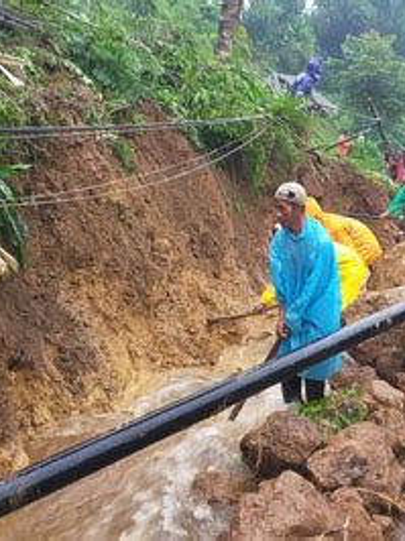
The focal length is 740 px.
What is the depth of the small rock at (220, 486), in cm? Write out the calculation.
Edge pixels: (192, 487), (255, 487)
Real size ≈ 35.9 cm
Apparent size = 255 - 192 = 63 px
Depth = focal length · real size / apparent size = 740 · 35.9 / 63 = 421.7 cm
